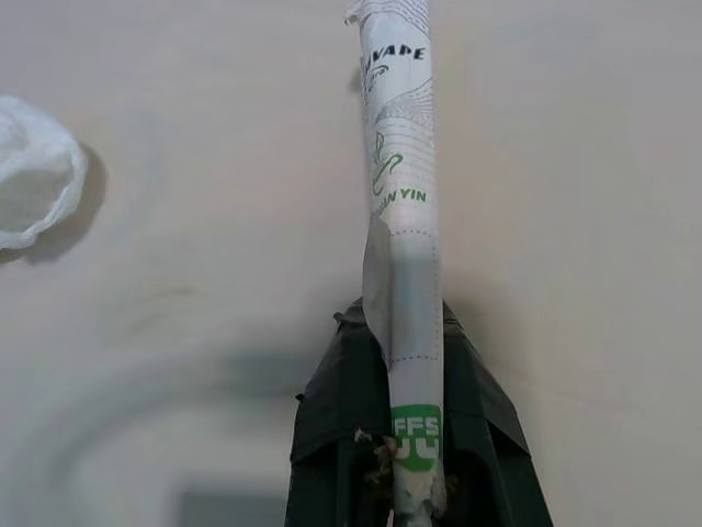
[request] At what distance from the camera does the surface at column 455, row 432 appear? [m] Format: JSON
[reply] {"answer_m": 0.062}
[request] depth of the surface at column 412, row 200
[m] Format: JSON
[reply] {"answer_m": 0.080}
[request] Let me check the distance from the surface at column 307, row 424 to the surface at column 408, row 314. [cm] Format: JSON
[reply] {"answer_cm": 2.2}
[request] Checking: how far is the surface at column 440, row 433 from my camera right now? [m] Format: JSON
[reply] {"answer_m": 0.064}
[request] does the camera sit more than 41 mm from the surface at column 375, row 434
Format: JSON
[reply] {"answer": true}
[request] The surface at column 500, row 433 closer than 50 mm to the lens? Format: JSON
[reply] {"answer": false}
